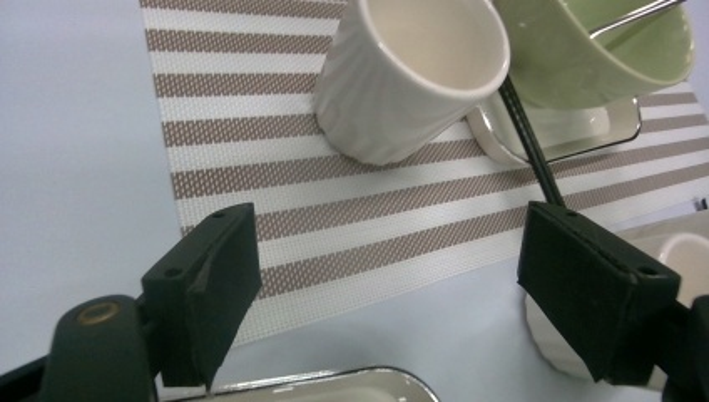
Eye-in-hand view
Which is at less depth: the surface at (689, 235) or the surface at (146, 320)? The surface at (146, 320), I think.
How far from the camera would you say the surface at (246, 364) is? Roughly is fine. Approximately 0.14 m.
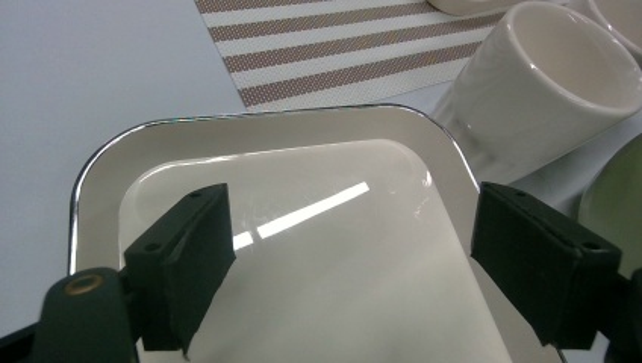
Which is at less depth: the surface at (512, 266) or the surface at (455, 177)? The surface at (512, 266), I think.
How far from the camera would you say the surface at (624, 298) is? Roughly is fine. Approximately 0.06 m.
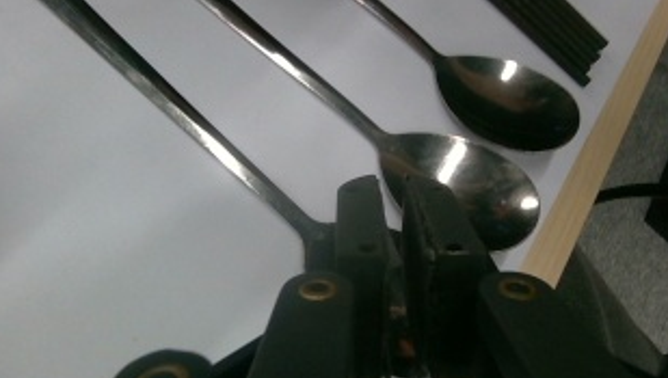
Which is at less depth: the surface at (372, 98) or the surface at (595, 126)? The surface at (372, 98), I think.
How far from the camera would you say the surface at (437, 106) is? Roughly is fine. Approximately 0.16 m.
